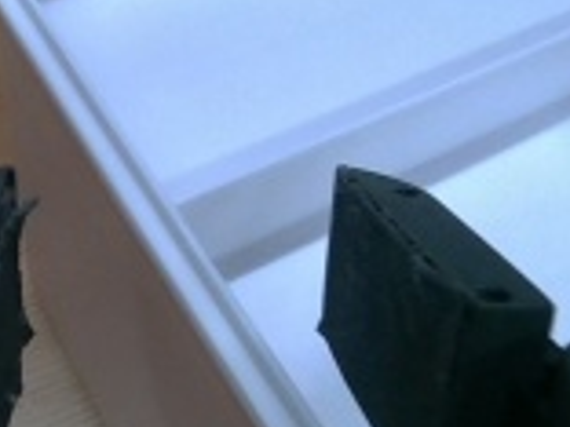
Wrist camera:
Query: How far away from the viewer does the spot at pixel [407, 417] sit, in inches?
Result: Approximately 3.3 inches.
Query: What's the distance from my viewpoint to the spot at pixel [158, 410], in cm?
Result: Approximately 14.8 centimetres.
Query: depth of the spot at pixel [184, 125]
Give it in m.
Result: Approximately 0.163 metres.
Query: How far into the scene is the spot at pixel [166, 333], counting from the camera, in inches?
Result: Approximately 4.1 inches.
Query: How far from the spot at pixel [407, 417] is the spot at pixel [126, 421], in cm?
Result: Approximately 11.6 centimetres.
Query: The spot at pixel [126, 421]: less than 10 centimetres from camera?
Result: No.
